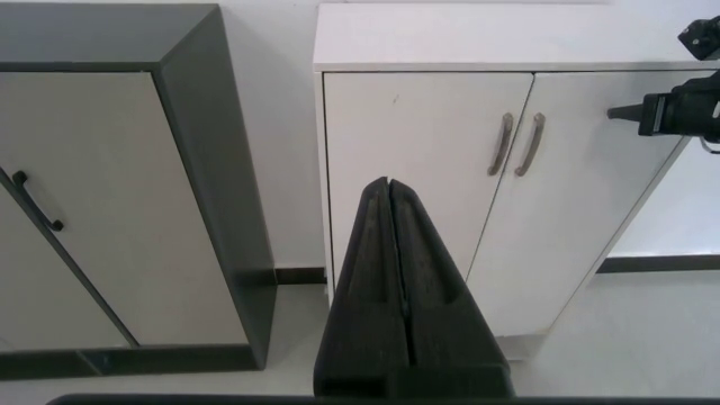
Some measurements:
(1) How far does the camera sit from the spot at 286,281 in mm?
Solution: 1072 mm
(2) Guess how far the spot at 96,144 is from the lens. Use mm.
Solution: 463 mm
(3) Find out if the spot at 591,348 is farther than 2000 mm from the camera
Solution: nope
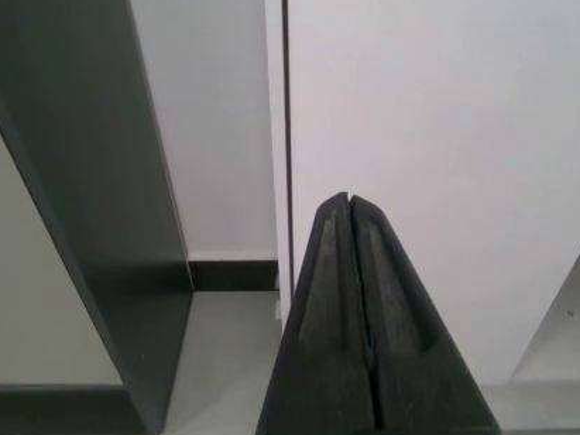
(4) How far does the camera sit from the spot at 442,120 in mm?
Solution: 299 mm
(5) Guess how far the spot at 456,3 is from the lens. Use mm.
Solution: 253 mm
(6) Find out if the spot at 438,95 is farther than 700 mm from the camera
Solution: nope
